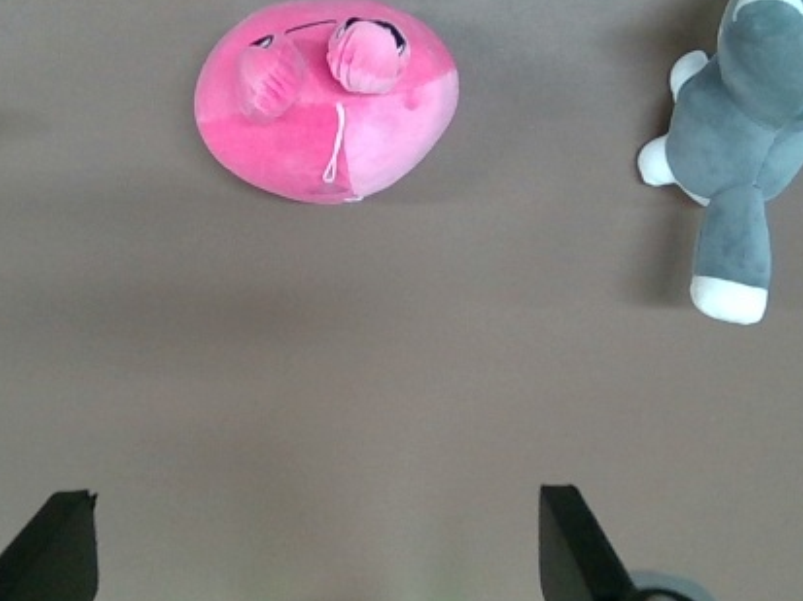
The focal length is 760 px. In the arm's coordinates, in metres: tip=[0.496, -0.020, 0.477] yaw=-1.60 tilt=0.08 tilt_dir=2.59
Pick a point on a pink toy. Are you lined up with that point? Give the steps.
Pink toy: pixel (327, 96)
Spot straight below the gripper: (372, 190)
Error right in the picture ≈ -0.023 m
Error up in the picture ≈ 0.081 m
Picture right, in the arm's axes = (cos(yaw), sin(yaw)) = (cos(-1.60), sin(-1.60)) = (-0.029, -1.000)
Picture up, in the arm's axes = (-sin(yaw), cos(yaw)) = (1.000, -0.029)
Move = error right × picture right + error up × picture up = -0.023 × (-0.029, -1.000) + 0.081 × (1.000, -0.029) = (0.082, 0.021) m
New position = tip + move = (0.496, -0.020) + (0.082, 0.021) = (0.578, 0.001) m
Length of the move = √(0.082² + 0.021²) = 0.085 m
Lined up (within 0.02 m)? 0.085 ≥ 0.02, so no
